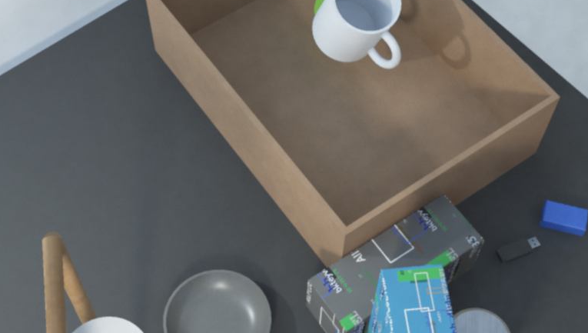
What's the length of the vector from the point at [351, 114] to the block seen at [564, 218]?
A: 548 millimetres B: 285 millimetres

B

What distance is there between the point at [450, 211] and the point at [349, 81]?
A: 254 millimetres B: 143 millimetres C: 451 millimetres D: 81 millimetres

A

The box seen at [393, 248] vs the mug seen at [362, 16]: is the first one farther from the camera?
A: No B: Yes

A

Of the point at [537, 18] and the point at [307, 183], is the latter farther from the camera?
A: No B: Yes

A

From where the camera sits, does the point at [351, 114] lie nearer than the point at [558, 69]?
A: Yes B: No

A

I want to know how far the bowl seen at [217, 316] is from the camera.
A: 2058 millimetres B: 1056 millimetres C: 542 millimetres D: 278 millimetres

B

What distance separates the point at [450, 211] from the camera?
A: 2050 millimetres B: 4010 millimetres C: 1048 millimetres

C

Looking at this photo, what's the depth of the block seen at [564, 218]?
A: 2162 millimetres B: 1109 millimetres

B

